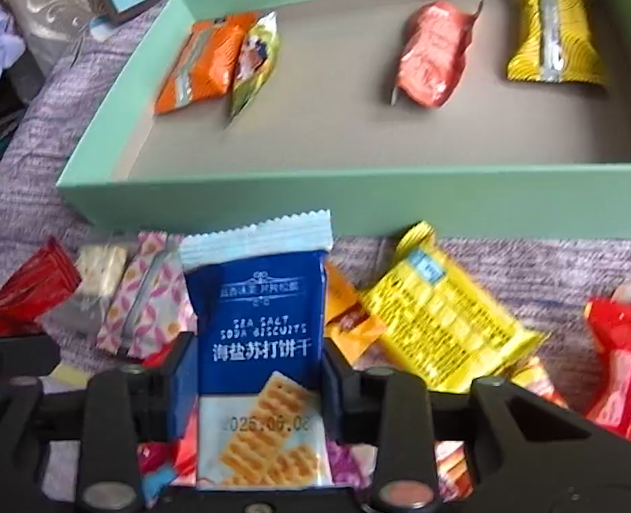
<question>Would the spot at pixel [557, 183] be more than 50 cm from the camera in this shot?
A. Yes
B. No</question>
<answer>B. No</answer>
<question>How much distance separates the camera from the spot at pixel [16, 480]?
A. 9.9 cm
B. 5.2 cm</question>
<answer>B. 5.2 cm</answer>
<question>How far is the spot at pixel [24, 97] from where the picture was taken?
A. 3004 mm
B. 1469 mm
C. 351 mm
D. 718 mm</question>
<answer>D. 718 mm</answer>
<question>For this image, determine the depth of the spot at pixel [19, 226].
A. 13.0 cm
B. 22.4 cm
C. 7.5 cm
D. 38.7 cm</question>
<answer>D. 38.7 cm</answer>
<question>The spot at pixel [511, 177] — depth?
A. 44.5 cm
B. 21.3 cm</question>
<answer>B. 21.3 cm</answer>
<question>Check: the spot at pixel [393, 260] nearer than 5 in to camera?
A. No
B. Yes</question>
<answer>A. No</answer>
